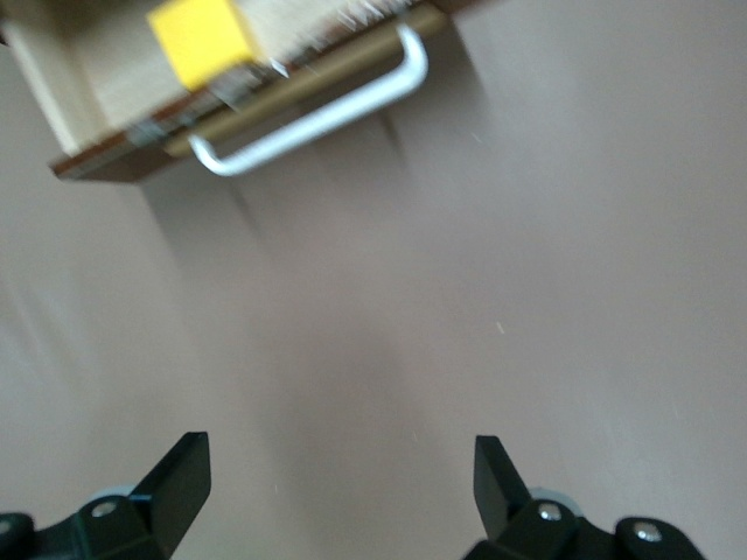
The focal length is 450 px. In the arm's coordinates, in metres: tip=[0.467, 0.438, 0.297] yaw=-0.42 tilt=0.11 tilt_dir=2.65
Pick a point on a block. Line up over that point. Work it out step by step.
Block: pixel (201, 39)
Going straight down, the gripper lands at: (395, 308)
Error right in the image ≈ -0.109 m
Error up in the image ≈ 0.199 m
Image right, in the arm's axes = (cos(yaw), sin(yaw)) = (cos(-0.42), sin(-0.42)) = (0.913, -0.408)
Image up, in the arm's axes = (-sin(yaw), cos(yaw)) = (0.408, 0.913)
Move = error right · image right + error up · image up = -0.109 · (0.913, -0.408) + 0.199 · (0.408, 0.913) = (-0.018, 0.226) m
New position = tip + move = (0.467, 0.438) + (-0.018, 0.226) = (0.449, 0.664) m
Distance to move = √((-0.018)² + 0.226²) = 0.227 m
Lined up already (within 0.02 m)? 0.227 ≥ 0.02, so no
